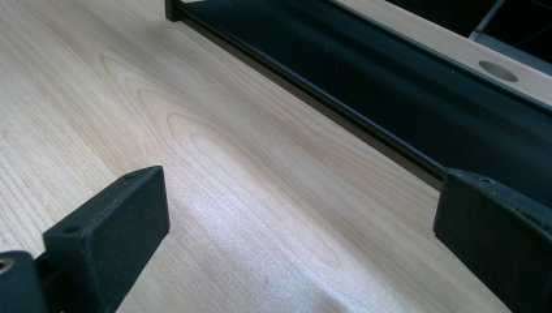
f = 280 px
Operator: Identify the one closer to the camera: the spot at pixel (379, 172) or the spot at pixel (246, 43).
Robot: the spot at pixel (379, 172)
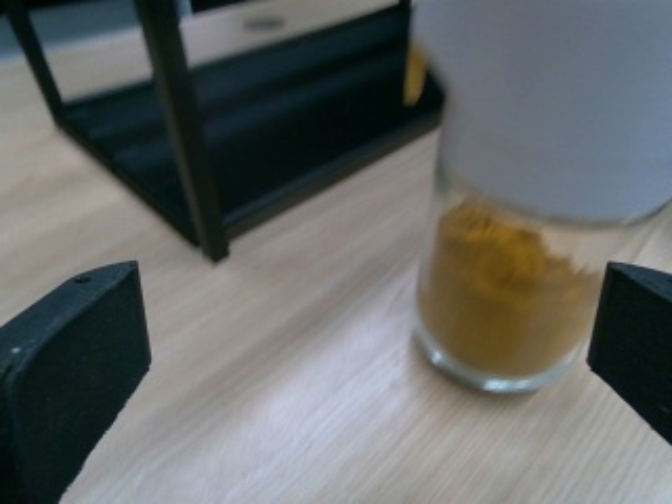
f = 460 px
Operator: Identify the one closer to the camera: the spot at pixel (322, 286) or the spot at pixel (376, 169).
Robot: the spot at pixel (322, 286)
